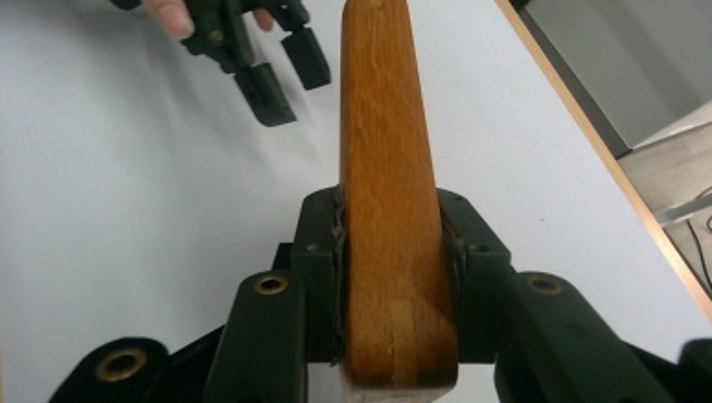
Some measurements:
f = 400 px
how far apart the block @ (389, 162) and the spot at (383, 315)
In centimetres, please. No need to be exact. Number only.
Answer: 4
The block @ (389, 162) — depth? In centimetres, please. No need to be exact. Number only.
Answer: 10
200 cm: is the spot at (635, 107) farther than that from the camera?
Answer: No
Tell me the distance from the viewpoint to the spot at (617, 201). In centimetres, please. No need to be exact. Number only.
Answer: 41
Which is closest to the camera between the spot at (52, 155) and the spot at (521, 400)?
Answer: spot at (521, 400)
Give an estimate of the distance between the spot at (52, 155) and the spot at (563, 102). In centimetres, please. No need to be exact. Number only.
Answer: 49
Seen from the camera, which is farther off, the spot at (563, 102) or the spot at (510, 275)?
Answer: spot at (563, 102)
